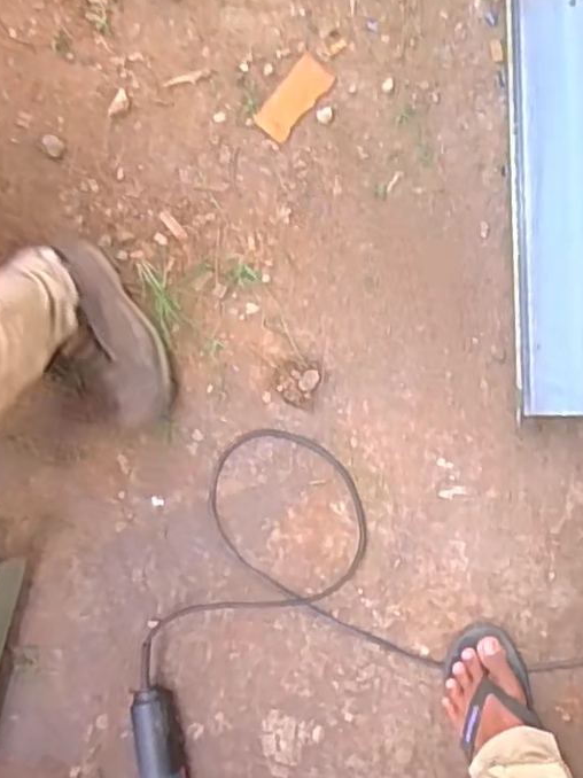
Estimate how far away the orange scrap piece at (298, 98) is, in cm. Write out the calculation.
Opposite edges: (322, 65), (264, 132)
Physical size: about 12.8 cm
Size in pixels = sqrt((322 - 264)^2 + (132 - 65)^2) = 89 px
Focal length: about 770 px
Depth = focal length * physical size / size in pixels = 770 * 12.8 / 89 = 110.7 cm
